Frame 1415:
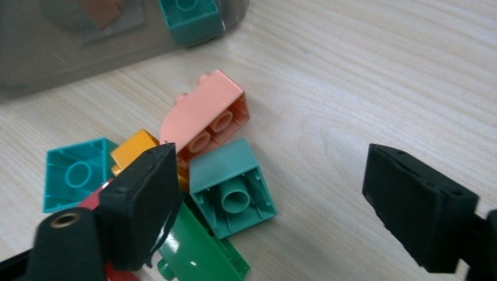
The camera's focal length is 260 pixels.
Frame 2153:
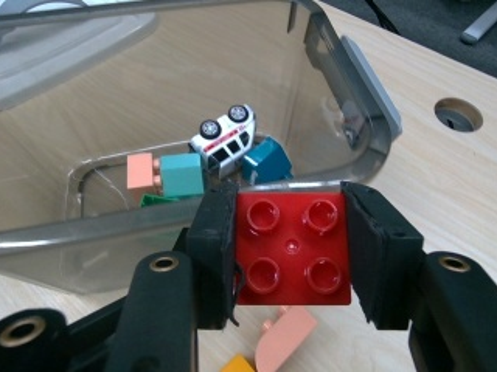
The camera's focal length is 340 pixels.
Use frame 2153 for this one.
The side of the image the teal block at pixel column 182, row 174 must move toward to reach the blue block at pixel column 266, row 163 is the right.
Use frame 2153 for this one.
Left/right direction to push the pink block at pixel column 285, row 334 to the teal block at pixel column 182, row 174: left.
